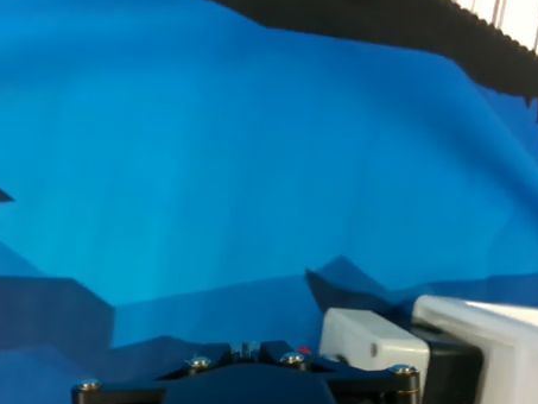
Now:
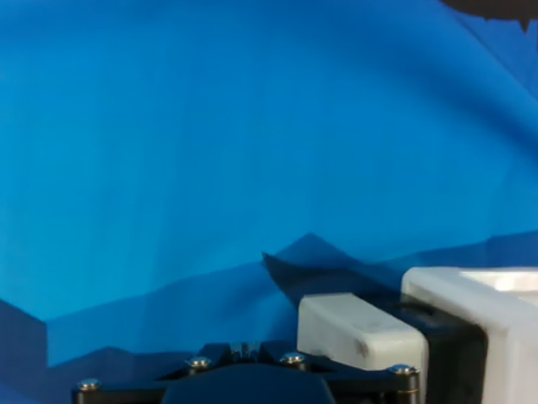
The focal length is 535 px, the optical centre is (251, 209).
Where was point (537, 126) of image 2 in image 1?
[534, 185]
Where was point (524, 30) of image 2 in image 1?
[527, 105]
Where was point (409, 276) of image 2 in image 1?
[421, 300]
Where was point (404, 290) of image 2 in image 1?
[415, 313]
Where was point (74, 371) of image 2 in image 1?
[132, 355]
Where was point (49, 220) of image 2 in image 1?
[130, 217]
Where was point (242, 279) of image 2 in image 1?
[284, 288]
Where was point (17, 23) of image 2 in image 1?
[128, 49]
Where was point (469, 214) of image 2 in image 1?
[475, 253]
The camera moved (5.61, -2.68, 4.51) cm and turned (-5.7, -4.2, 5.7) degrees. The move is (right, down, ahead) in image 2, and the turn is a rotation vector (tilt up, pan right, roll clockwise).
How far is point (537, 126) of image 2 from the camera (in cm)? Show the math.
Same point in image 1: (534, 185)
Lens distortion: small
With the camera's turn undone = (534, 185) rotated by (5.7, 4.2, -5.7) degrees = (583, 97)
Disparity in x = 583 - 537 = 46 px
Pixels from centre = 583 - 251 = 332 px
Depth = (focal length * move right - pixels from centre * move ahead) / disparity = (535 * 5.61 - 332 * 4.51) / 46 = (3001.35 - 1497.32) / 46 = 1504.03 / 46 = 32.7 cm
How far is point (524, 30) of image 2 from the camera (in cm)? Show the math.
Same point in image 1: (527, 105)
Lens distortion: small
With the camera's turn undone = (527, 105) rotated by (5.7, 4.2, -5.7) degrees = (572, 12)
Disparity in x = 572 - 524 = 48 px
Pixels from centre = 572 - 251 = 321 px
Depth = (focal length * move right - pixels from centre * move ahead) / disparity = (535 * 5.61 - 321 * 4.51) / 48 = (3001.35 - 1447.71) / 48 = 1553.64 / 48 = 32.4 cm
